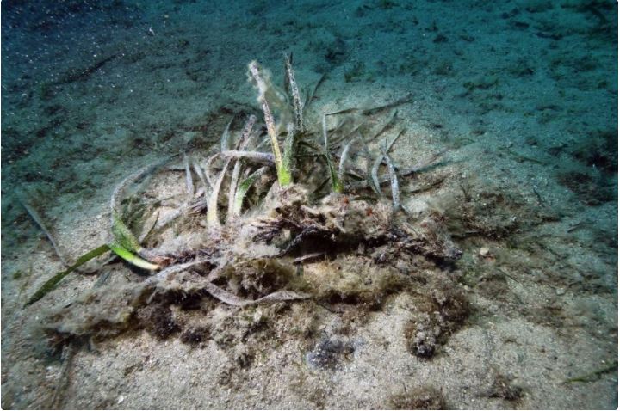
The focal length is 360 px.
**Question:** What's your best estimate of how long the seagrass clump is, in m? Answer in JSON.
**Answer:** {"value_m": 0.420}

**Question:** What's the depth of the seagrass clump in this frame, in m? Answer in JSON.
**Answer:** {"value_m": 0.347}

